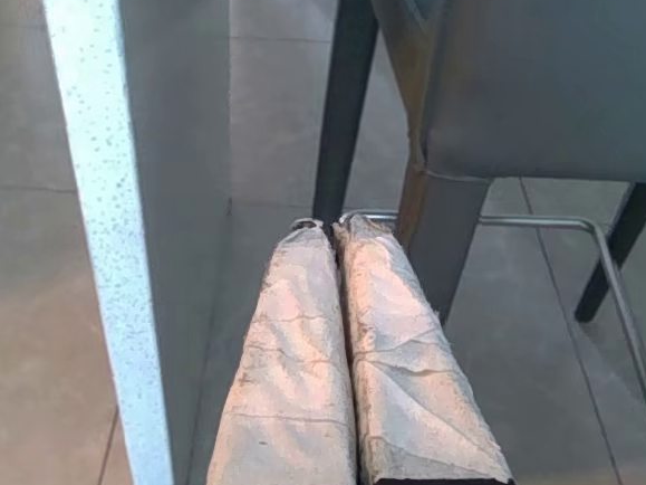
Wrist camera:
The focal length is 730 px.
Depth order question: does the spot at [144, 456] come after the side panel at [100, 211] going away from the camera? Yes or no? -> yes
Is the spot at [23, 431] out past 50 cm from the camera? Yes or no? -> yes
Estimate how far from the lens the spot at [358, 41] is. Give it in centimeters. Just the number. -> 72.3
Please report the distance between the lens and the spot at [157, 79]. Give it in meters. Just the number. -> 0.476
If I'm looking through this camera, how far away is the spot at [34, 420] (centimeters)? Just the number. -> 82.0
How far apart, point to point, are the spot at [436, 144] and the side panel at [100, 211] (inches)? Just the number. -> 8.3
